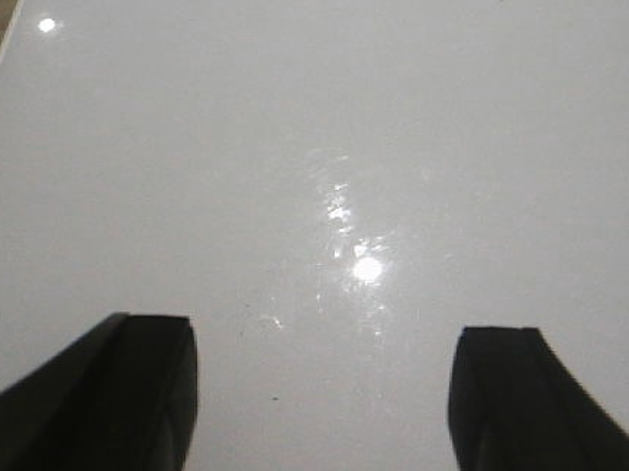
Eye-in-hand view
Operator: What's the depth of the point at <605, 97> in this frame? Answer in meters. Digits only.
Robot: 0.543
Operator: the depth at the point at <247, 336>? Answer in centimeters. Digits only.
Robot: 48.2
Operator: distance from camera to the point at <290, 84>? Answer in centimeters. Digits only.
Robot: 60.2
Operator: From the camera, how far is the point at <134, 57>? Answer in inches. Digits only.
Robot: 25.6
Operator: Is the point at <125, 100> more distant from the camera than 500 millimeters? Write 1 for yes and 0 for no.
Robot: 1
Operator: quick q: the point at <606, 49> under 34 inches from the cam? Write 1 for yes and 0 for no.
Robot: 1
